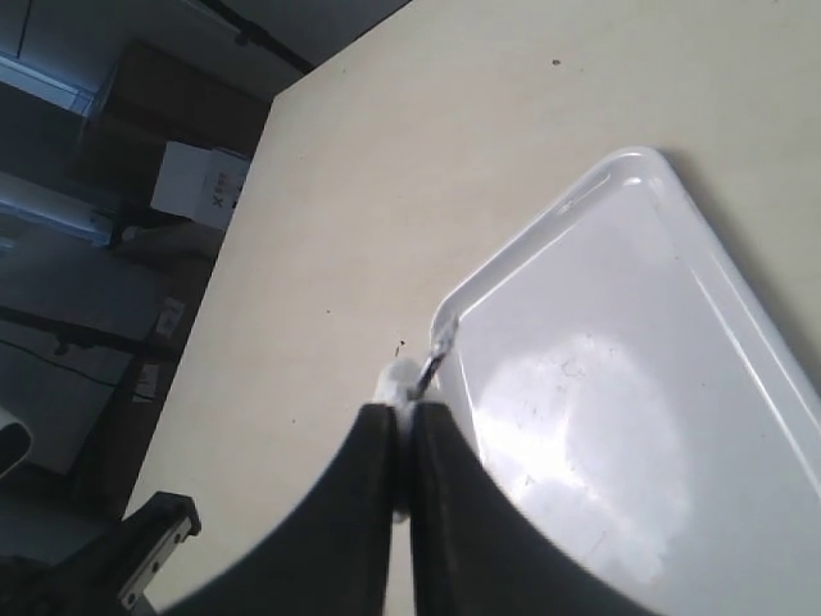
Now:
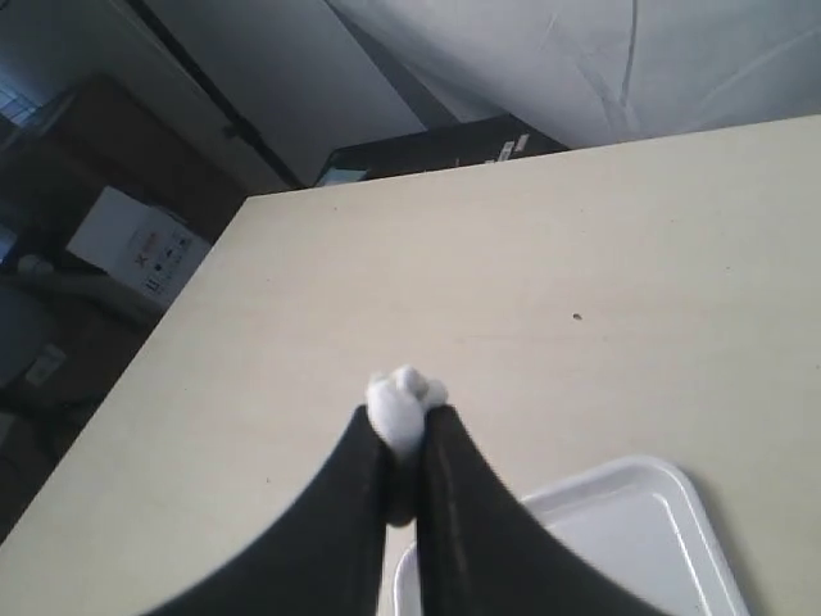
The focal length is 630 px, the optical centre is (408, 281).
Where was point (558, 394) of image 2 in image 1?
[546, 138]
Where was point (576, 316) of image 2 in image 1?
[555, 62]
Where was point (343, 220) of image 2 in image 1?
[351, 77]
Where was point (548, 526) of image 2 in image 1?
[546, 248]
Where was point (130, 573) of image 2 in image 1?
[243, 420]
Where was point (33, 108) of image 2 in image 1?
[93, 96]
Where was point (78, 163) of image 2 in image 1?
[139, 129]
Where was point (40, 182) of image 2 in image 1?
[115, 159]
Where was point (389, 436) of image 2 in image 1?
moved
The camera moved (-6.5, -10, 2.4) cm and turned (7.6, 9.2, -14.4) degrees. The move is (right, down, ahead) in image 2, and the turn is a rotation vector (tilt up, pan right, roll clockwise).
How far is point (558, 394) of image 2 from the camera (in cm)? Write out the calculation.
Same point in image 1: (546, 138)
Lens distortion: small
Corrected for the turn = (546, 138) rotated by (-7.6, -9.2, 14.4) degrees = (462, 250)
Disparity in y = 250 - 394 = -144 px
Pixels from centre = 250 - 281 = -31 px
Depth = (focal length × move down - pixels from centre × move ahead) / disparity = (630 × (-10) - (-31) × 2.4) / (-144) = (-6300 - (-74.4)) / (-144) = -6225.6 / (-144) = 43.2 cm
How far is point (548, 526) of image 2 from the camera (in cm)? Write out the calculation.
Same point in image 1: (546, 248)
Lens distortion: small
Corrected for the turn = (546, 248) rotated by (-7.6, -9.2, 14.4) degrees = (437, 353)
Disparity in y = 353 - 526 = -173 px
Pixels from centre = 353 - 281 = 72 px
Depth = (focal length × move down - pixels from centre × move ahead) / disparity = (630 × (-10) - 72 × 2.4) / (-173) = (-6300 - 172.8) / (-173) = -6472.8 / (-173) = 37.4 cm
